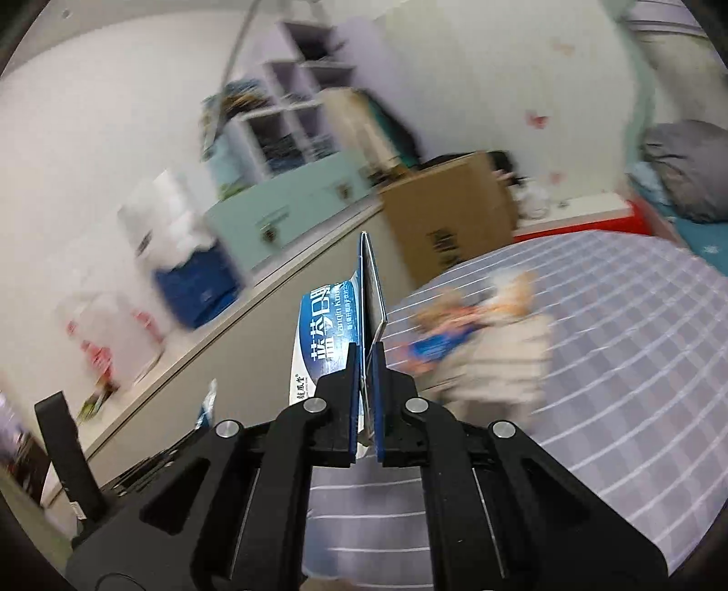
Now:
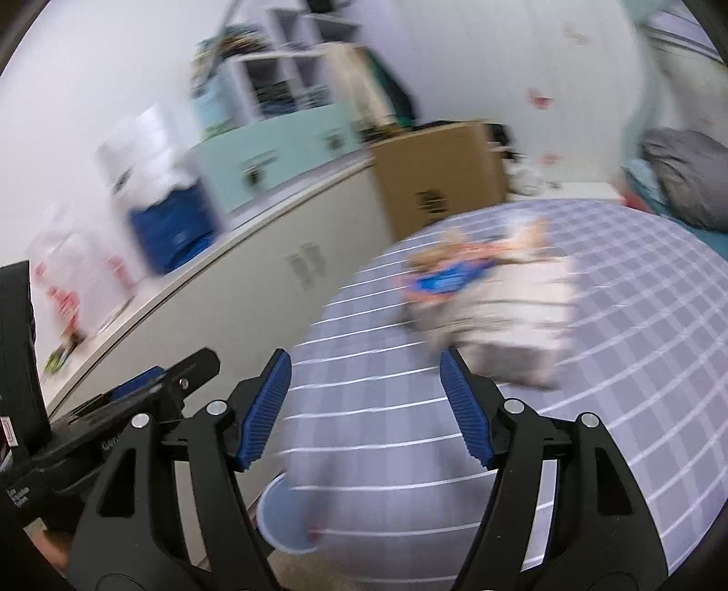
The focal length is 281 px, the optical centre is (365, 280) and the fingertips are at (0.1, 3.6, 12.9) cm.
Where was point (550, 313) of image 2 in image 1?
[523, 370]
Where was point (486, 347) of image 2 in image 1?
[467, 402]
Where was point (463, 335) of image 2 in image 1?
[449, 392]
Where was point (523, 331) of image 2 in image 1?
[500, 387]
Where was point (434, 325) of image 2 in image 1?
[426, 386]
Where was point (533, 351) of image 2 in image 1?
[509, 404]
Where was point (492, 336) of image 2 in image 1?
[473, 393]
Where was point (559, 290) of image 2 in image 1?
[533, 348]
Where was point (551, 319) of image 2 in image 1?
[525, 375]
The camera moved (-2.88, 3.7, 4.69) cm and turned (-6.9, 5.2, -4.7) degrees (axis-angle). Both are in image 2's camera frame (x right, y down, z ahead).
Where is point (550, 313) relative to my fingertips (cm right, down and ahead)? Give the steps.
Same point in image 1: (523, 370)
Lens distortion: too large to triangulate
Estimated depth ≈ 18.0 cm
Right of the camera ≈ 14.1 cm
Down from the camera ≈ 2.5 cm
From the fingertips = (right, down, depth) - fingertips = (14.1, 2.5, 18.0) - (0.1, 3.6, 12.9) = (14.0, -1.1, 5.1) cm
Between the fingers? no
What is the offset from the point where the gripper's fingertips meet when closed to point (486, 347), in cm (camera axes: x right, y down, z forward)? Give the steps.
Same point in image 1: (467, 402)
Lens distortion: noticeable, but triangulation still works here
With the camera's turn undone = (467, 402) rotated by (6.9, -5.2, 4.7) degrees = (427, 367)
Disparity in x = 427 - 486 = -59 px
Pixels from centre = 427 - 365 = 62 px
Depth = (focal length · move right - pixels from centre · move ahead) / disparity = (281 · (-2.88) - 62 · 4.69) / (-59) = (-809.28 - 290.78) / (-59) = -1100.06 / (-59) = 18.6 cm
Right of the camera ≈ 8.7 cm
Down from the camera ≈ 4.8 cm
From the fingertips = (right, down, depth) - fingertips = (8.7, 4.8, 18.6) - (0.1, 3.6, 12.9) = (8.6, 1.2, 5.7) cm
Between the fingers? no
